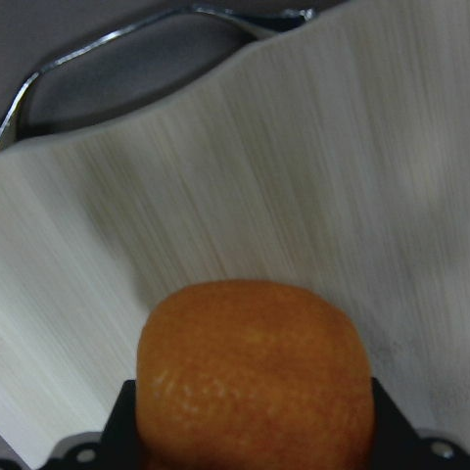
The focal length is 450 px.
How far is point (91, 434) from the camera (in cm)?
12.3
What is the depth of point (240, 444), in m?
0.11
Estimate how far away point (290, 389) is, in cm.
11.2
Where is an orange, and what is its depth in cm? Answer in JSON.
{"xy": [254, 369], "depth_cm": 11.4}
